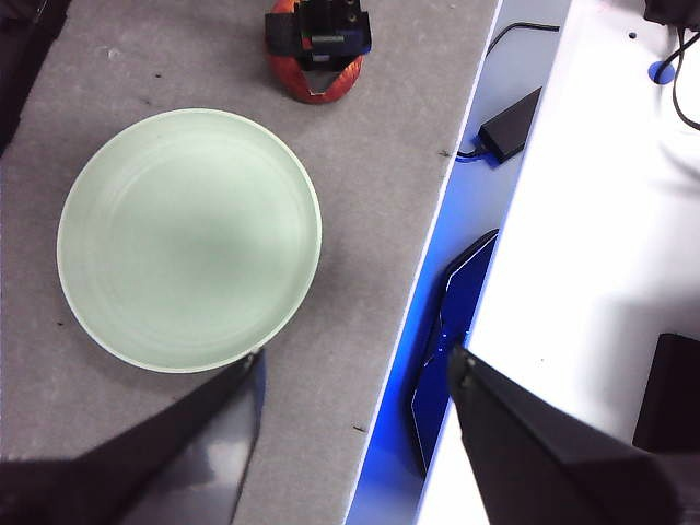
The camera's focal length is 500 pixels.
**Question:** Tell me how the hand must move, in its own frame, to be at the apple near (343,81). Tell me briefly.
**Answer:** About 10mm left, 69mm up and 277mm forward.

